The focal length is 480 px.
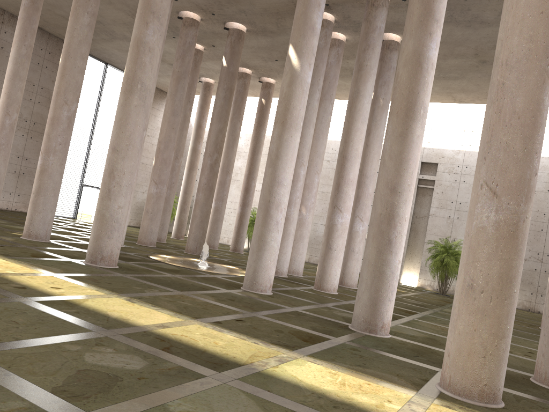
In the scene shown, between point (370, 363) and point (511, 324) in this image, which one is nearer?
point (511, 324)

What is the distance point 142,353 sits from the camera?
18.5ft

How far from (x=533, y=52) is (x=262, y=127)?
73.4 feet

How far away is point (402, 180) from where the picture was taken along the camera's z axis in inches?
386

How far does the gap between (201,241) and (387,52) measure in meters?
11.2

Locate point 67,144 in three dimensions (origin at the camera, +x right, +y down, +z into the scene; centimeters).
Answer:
(-667, -200, 1535)

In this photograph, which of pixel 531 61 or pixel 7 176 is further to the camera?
pixel 7 176

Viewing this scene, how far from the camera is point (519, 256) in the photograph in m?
6.32

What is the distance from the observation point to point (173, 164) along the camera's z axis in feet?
80.7

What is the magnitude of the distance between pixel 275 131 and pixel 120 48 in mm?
18937

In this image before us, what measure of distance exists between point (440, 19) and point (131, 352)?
8.91 m

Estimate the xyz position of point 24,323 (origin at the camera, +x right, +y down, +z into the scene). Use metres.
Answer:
(-3.12, 1.47, 5.95)

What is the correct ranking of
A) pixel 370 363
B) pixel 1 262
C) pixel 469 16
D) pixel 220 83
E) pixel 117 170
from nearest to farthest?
pixel 370 363 < pixel 1 262 < pixel 117 170 < pixel 469 16 < pixel 220 83

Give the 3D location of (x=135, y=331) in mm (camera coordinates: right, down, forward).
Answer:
(-1918, 1733, 6581)

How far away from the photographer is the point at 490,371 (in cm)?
619

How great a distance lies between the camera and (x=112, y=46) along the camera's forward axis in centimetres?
2793

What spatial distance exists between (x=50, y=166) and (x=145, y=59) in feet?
17.3

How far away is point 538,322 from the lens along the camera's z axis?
64.0 ft

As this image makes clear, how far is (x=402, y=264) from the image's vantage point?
2820 cm

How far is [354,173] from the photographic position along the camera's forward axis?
1607cm

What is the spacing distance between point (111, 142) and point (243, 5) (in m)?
10.2

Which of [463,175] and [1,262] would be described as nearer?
[1,262]

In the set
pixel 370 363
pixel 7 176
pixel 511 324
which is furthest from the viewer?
pixel 7 176
